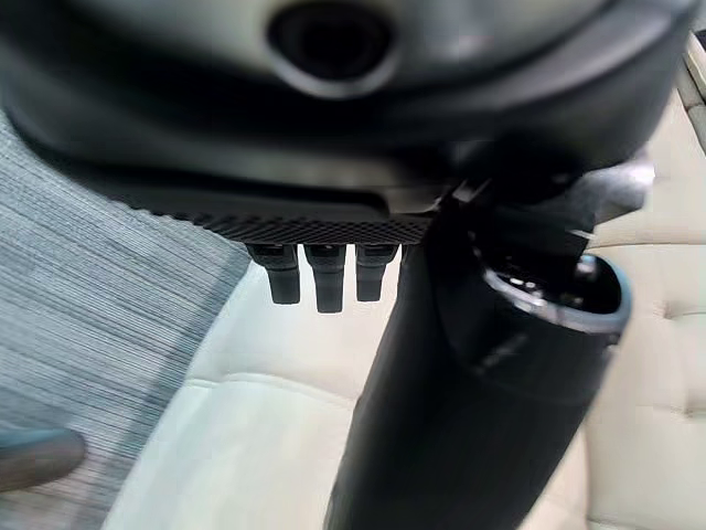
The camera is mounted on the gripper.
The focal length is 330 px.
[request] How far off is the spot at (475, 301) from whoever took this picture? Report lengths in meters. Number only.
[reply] 0.061
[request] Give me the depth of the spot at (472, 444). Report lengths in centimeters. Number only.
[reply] 6.7
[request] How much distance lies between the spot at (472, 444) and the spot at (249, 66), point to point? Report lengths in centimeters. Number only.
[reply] 7.5
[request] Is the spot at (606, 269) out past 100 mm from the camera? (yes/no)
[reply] No
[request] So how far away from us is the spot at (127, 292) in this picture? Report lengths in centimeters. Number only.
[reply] 58.7
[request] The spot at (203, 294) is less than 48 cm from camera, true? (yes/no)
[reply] No
